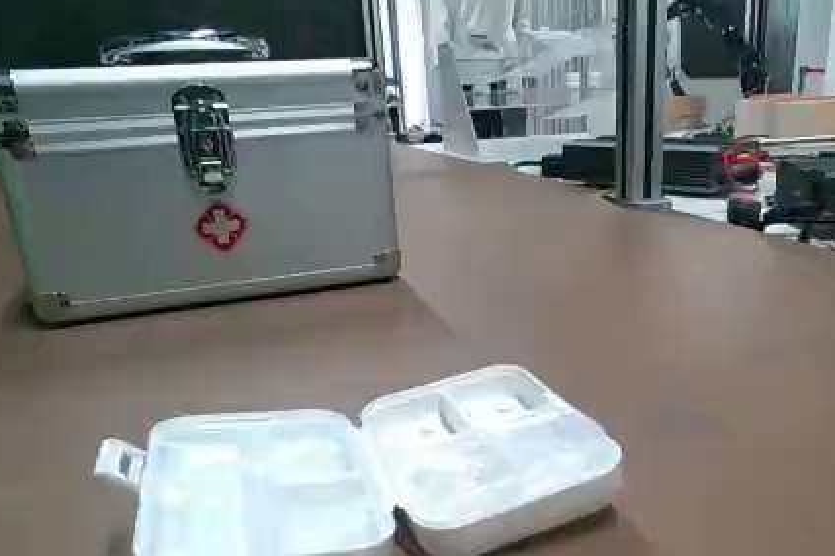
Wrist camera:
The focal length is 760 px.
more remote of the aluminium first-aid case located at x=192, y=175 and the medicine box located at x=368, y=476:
The aluminium first-aid case
